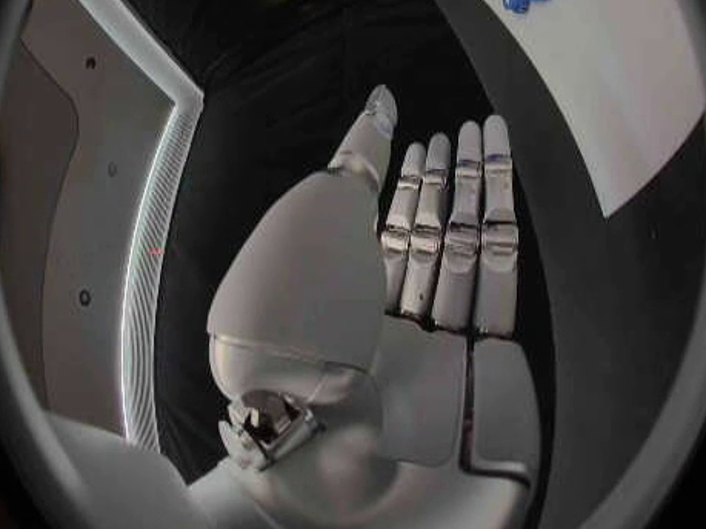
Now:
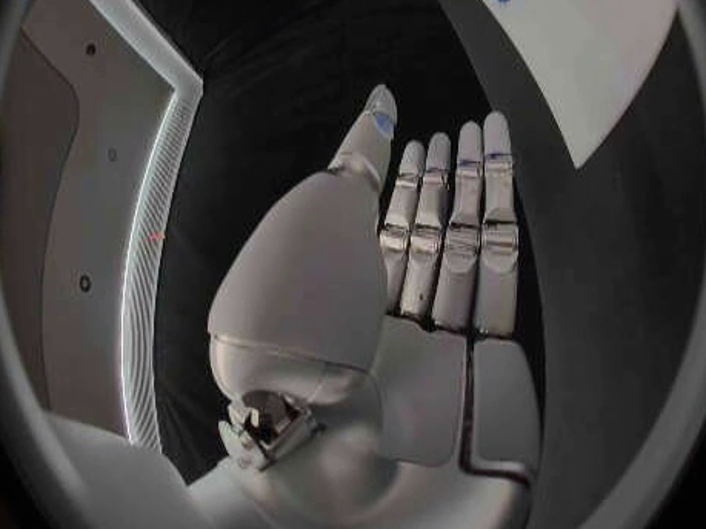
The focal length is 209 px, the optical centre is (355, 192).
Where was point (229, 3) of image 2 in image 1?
[229, 16]
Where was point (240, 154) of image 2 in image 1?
[240, 170]
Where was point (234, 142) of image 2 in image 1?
[234, 157]
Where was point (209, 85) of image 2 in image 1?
[210, 99]
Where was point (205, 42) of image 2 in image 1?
[205, 55]
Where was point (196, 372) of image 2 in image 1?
[196, 390]
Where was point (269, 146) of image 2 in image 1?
[269, 163]
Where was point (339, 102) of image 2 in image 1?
[339, 117]
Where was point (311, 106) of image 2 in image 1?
[311, 121]
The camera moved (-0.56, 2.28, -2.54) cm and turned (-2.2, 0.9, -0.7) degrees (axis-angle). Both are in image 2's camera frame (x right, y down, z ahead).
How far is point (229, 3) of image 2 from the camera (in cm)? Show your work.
In image 1: (229, 16)
Lens distortion: too large to triangulate
Depth ≈ 107.3 cm
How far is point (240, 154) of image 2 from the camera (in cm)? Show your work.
In image 1: (240, 170)
Lens distortion: too large to triangulate
Depth ≈ 97.7 cm
